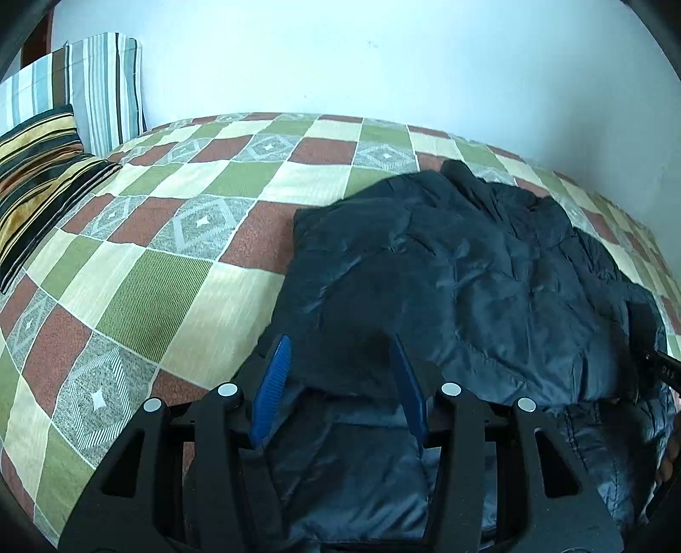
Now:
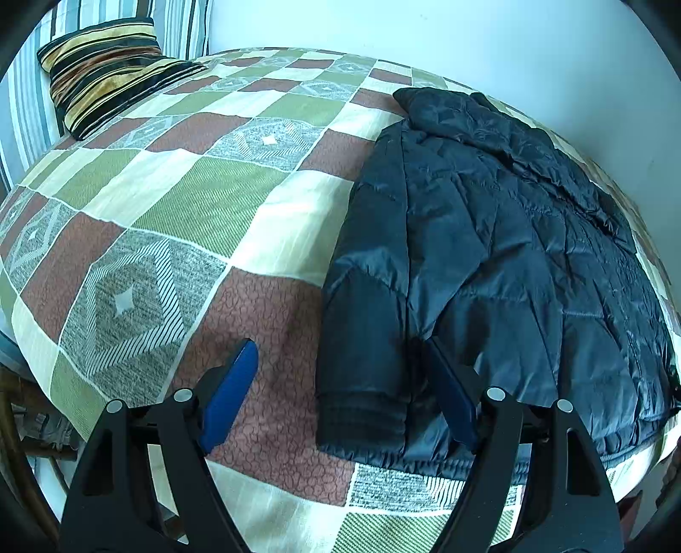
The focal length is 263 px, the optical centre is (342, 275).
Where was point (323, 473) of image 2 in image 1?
out of view
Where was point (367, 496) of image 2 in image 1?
out of view
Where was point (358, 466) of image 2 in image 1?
out of view
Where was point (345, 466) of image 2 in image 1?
out of view
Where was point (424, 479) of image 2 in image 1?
out of view
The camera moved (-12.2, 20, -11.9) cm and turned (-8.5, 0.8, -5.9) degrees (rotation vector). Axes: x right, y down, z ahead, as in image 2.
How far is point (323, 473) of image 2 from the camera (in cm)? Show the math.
In image 1: out of view, so can't triangulate
Estimated depth ~ 8.9 cm
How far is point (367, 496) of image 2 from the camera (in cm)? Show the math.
In image 1: out of view, so can't triangulate
Estimated depth ~ 8.4 cm
